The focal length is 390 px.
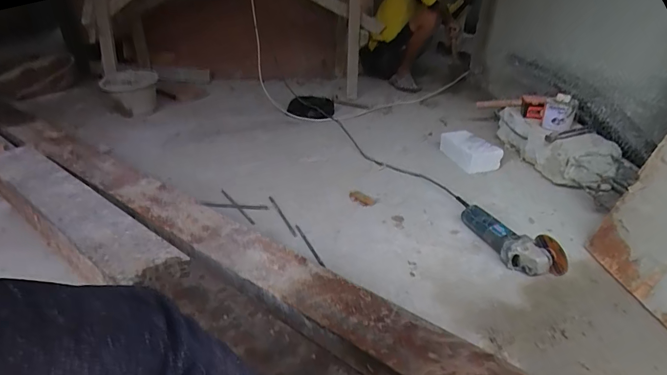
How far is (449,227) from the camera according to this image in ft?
3.35

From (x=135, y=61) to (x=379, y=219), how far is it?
5.745ft

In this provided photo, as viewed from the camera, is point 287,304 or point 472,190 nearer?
point 287,304

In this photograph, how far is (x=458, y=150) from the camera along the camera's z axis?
1306 millimetres

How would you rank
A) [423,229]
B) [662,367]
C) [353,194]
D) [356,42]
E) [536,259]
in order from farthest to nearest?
1. [356,42]
2. [353,194]
3. [423,229]
4. [536,259]
5. [662,367]

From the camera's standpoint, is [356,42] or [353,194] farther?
[356,42]

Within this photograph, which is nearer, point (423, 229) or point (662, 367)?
point (662, 367)

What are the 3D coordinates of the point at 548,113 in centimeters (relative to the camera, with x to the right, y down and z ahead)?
(70.0, -24.0, 125.4)

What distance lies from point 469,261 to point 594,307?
25.9 centimetres

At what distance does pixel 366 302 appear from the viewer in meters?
0.68

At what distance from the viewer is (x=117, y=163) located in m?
1.06

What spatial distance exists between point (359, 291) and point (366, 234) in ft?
1.01

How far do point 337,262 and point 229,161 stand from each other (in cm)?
67.8

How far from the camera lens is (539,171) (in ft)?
4.10

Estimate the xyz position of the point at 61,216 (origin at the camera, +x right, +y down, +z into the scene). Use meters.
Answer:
(-0.583, 0.063, 0.831)

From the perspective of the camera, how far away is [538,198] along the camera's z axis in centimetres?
113.0

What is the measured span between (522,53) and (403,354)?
53.57 inches

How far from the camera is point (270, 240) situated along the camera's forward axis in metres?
0.84

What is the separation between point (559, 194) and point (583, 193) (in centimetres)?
6.4

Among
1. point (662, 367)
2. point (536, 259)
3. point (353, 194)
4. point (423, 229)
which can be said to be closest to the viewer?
point (662, 367)

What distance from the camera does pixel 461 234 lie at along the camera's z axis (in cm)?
100.7

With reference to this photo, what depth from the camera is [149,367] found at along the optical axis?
0.25 meters

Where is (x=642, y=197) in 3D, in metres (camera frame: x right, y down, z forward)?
(0.660, 0.022, 0.821)
